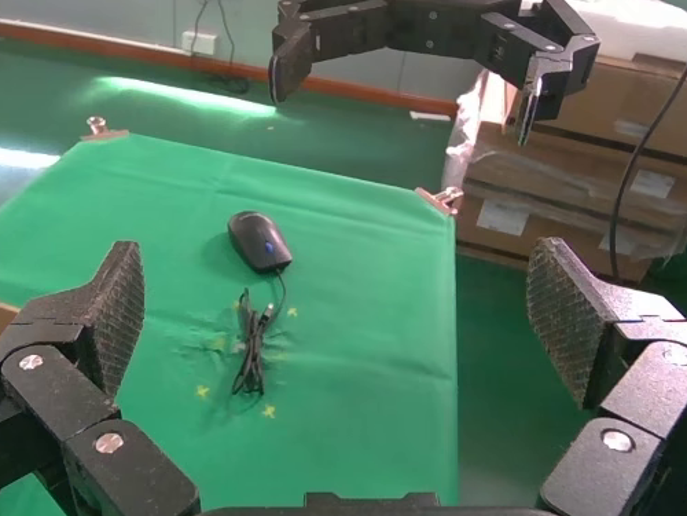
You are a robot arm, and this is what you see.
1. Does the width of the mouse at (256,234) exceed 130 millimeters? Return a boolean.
False
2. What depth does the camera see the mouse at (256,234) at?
29.1 inches.
